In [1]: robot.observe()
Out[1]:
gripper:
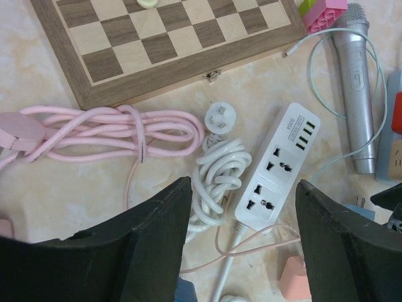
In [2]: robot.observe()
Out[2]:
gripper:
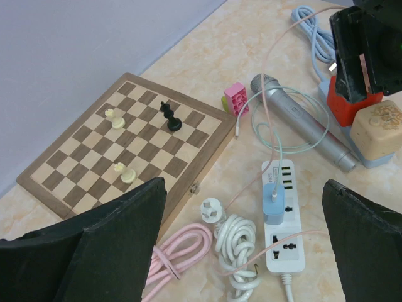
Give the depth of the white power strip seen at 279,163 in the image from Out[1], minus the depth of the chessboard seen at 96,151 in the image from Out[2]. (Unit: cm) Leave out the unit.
-15.9
